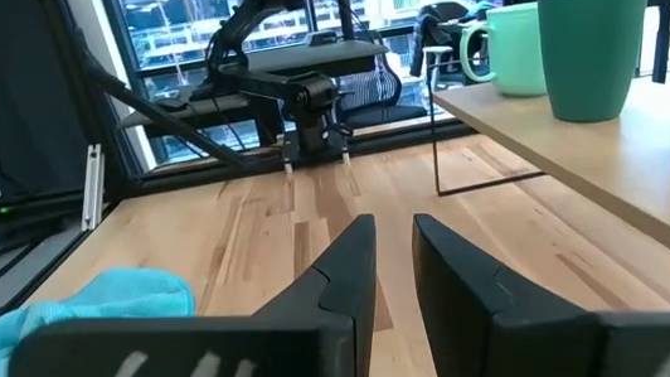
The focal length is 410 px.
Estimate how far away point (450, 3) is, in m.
3.797
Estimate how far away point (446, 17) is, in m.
3.610
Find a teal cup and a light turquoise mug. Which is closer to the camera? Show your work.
Teal cup: at (591, 17), depth ≈ 30.4 cm
Light turquoise mug: at (509, 28), depth ≈ 42.4 cm
Depths: 30.4 < 42.4
Closer to the camera: teal cup
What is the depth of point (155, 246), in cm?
56.0
